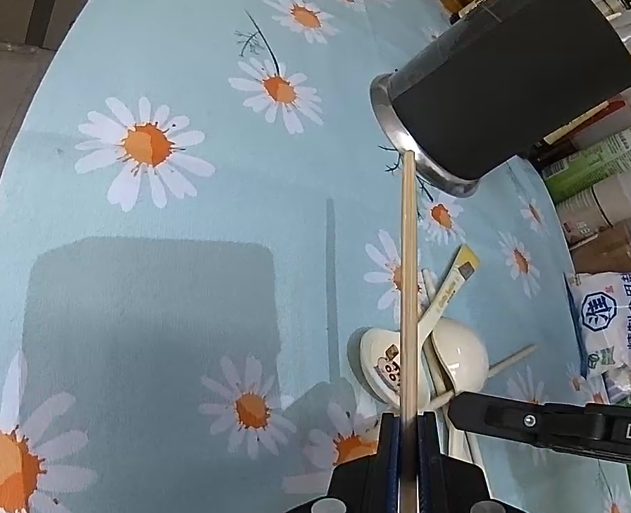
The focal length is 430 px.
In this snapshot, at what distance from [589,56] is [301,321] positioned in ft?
0.729

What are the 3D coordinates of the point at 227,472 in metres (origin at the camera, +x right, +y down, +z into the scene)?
(-0.033, 0.071, 0.133)

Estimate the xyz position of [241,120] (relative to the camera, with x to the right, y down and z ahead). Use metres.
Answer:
(-0.040, -0.070, 0.215)

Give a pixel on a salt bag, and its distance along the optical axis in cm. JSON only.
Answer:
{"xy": [617, 318], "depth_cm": 32.4}

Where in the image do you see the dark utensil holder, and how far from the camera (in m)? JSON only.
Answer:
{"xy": [500, 89], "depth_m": 0.243}

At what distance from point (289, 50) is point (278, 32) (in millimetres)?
20

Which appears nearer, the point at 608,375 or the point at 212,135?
the point at 212,135

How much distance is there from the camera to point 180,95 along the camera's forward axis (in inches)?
7.80

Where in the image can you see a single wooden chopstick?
(407, 297)

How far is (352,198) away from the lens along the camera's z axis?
0.238m

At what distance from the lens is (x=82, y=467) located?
0.108 m

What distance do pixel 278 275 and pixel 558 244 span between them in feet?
1.151

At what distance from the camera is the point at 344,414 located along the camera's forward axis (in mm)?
171

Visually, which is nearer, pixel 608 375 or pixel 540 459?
pixel 540 459

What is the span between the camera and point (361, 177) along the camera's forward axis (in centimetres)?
25.1

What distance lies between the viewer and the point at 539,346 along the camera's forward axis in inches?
11.50

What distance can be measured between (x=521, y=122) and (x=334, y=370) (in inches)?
7.98

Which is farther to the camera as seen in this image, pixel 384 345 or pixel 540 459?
pixel 540 459

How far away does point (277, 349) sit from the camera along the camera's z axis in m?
0.168

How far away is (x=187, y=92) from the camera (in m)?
0.201
